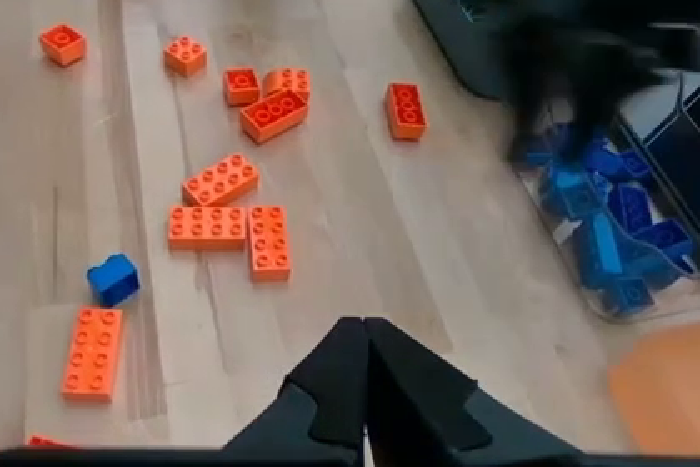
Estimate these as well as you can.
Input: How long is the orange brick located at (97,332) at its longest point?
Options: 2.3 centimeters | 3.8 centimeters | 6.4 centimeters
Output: 6.4 centimeters
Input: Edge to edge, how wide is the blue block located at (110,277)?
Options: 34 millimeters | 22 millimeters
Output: 34 millimeters
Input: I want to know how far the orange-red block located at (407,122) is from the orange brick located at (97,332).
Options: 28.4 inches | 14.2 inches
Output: 14.2 inches
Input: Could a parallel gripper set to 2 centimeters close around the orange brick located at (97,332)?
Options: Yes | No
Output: No
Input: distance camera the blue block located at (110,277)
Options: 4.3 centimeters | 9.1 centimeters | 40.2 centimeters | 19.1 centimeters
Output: 40.2 centimeters
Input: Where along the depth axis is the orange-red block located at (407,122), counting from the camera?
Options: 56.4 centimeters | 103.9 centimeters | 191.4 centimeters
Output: 56.4 centimeters
